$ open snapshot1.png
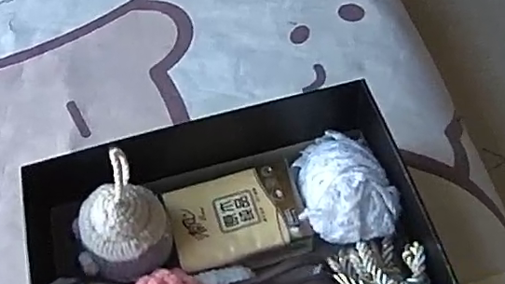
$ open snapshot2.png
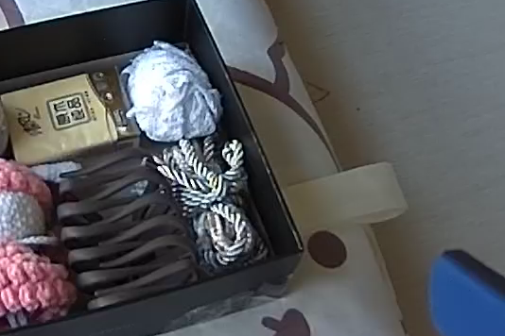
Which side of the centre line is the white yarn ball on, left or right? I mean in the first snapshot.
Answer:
right
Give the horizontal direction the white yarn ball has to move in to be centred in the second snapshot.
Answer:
right
